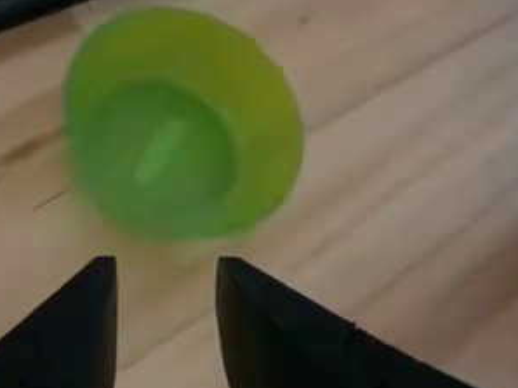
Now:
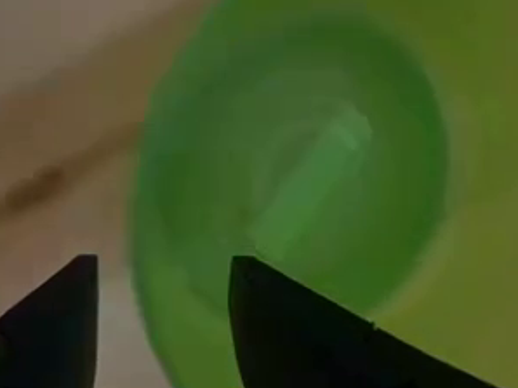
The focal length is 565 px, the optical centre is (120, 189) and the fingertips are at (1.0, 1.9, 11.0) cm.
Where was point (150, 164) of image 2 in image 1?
[75, 142]
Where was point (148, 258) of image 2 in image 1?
[83, 182]
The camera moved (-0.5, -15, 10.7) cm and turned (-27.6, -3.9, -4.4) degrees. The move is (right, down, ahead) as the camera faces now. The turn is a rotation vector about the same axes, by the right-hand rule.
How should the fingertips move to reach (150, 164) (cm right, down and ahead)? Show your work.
In image 1: (75, 142)
Lens distortion: small
With the camera's turn undone = (75, 142) rotated by (27.6, 3.9, 4.4) degrees = (126, -171)
Shift in y = -171 - 164 = -335 px
Pixels from centre = -171 - 189 = -360 px
Depth = (focal length × move down - pixels from centre × move ahead) / shift = (565 × (-15) - (-360) × 10.7) / (-335) = (-8475 - (-3852)) / (-335) = -4623 / (-335) = 13.8 cm
Right of the camera = (x - centre x) × depth / focal length = (150 - 120) × 13.8 / 565 = 0.7 cm
Down from the camera = (y - centre y) × depth / focal length = (164 - 189) × 13.8 / 565 = -0.6 cm
Offset = (right, down, depth) - fingertips = (0.7, -0.6, 13.8) - (1.0, 1.9, 11.0) = (-0.3, -2.5, 2.8) cm
If I closed now, would that point be between the fingertips? no
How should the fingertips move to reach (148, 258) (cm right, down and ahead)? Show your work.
In image 1: (83, 182)
Lens distortion: small
With the camera's turn undone = (83, 182) rotated by (27.6, 3.9, 4.4) degrees = (132, -117)
Shift in y = -117 - 258 = -375 px
Pixels from centre = -117 - 189 = -306 px
Depth = (focal length × move down - pixels from centre × move ahead) / shift = (565 × (-15) - (-306) × 10.7) / (-375) = (-8475 - (-3274.2)) / (-375) = -5200.8 / (-375) = 13.9 cm
Right of the camera = (x - centre x) × depth / focal length = (148 - 120) × 13.9 / 565 = 0.7 cm
Down from the camera = (y - centre y) × depth / focal length = (258 - 189) × 13.9 / 565 = 1.7 cm
Offset = (right, down, depth) - fingertips = (0.7, 1.7, 13.9) - (1.0, 1.9, 11.0) = (-0.3, -0.2, 2.9) cm
If I closed now, would that point be between the fingertips? no
